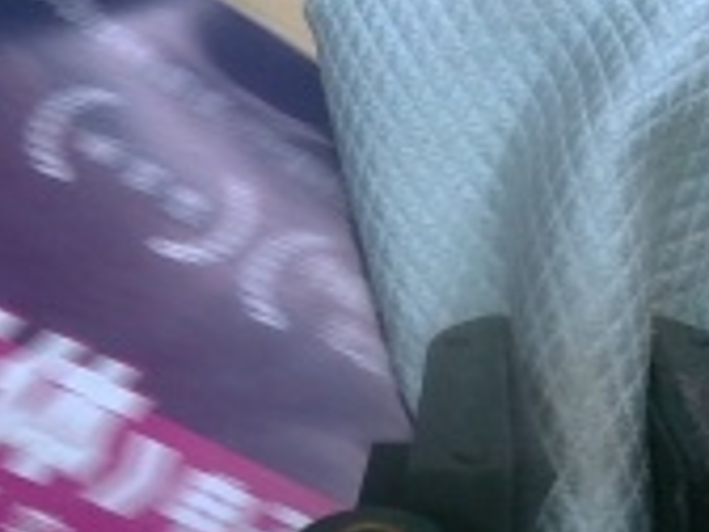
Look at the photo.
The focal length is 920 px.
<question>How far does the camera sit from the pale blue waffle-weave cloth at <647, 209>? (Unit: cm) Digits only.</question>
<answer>8.5</answer>
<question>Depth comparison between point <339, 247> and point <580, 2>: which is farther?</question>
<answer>point <339, 247></answer>
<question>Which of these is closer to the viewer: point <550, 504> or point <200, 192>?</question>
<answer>point <550, 504></answer>
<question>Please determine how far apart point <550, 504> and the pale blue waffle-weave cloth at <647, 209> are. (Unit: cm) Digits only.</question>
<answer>3.0</answer>
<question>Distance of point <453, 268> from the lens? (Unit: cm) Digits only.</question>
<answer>9.7</answer>
